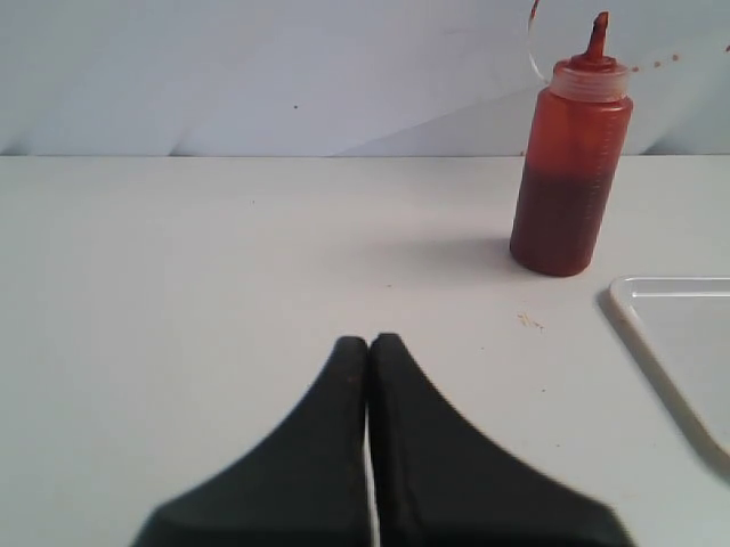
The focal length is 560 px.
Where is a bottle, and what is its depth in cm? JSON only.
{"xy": [584, 108], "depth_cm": 41.2}
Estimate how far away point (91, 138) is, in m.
0.65
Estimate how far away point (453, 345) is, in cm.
40.2
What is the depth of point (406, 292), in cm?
45.5
